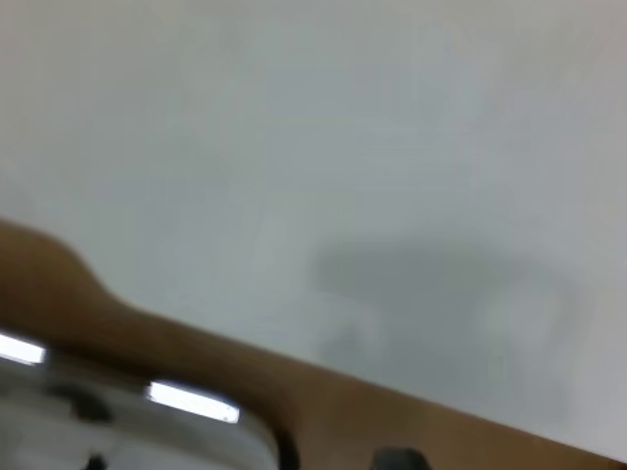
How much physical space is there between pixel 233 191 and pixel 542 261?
0.182 m

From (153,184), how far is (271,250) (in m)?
0.079

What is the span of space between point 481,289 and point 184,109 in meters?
0.200

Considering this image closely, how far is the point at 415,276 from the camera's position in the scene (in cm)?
48.8

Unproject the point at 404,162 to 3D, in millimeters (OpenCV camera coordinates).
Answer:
(52, -41, 487)

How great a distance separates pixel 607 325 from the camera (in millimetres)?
491

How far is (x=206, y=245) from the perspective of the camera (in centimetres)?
48.4

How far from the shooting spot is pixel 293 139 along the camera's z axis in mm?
485

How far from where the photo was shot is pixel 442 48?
0.487m

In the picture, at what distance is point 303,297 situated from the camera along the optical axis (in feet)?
1.592

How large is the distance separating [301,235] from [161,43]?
0.448 ft

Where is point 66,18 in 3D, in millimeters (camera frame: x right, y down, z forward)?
(-141, -124, 481)

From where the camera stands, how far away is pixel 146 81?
0.482m

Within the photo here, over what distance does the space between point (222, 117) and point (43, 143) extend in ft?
0.344

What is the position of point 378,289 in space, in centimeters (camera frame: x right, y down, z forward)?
(3.8, 3.2, 48.7)

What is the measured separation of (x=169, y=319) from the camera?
0.511 m

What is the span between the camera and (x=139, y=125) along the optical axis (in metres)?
0.482

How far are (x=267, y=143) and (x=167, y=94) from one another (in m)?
0.064
